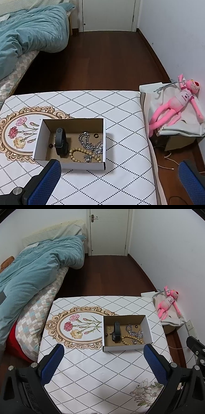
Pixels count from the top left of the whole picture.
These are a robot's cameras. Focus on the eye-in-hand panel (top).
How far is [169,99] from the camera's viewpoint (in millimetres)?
812

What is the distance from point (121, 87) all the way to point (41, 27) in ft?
2.76

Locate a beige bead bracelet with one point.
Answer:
[79, 154]

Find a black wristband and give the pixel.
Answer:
(61, 142)

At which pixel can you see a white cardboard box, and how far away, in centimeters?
(40, 143), 33.8 centimeters

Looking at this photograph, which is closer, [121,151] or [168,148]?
[121,151]

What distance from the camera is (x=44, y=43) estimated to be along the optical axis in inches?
34.03

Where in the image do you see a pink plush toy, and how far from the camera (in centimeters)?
[178,104], 74.5 centimeters

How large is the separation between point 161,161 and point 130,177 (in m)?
0.53

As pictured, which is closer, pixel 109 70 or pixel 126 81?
pixel 126 81

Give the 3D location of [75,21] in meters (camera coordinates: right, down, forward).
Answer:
(-0.453, -1.281, 1.936)

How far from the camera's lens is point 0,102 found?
20.73 inches

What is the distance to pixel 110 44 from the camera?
1.73 m

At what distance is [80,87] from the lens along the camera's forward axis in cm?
120.1

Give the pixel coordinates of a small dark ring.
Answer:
(95, 135)

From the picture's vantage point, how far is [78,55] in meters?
1.55

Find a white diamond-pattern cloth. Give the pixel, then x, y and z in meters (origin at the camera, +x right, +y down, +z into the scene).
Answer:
[97, 193], at (-0.017, 0.221, 0.294)

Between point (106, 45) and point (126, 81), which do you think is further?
point (106, 45)

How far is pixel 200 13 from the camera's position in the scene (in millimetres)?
575

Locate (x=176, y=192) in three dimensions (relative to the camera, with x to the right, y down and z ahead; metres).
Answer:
(0.413, 0.506, 0.604)

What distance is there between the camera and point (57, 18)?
119.2 cm

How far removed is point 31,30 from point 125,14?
1.64 meters

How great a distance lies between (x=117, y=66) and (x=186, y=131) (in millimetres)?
965
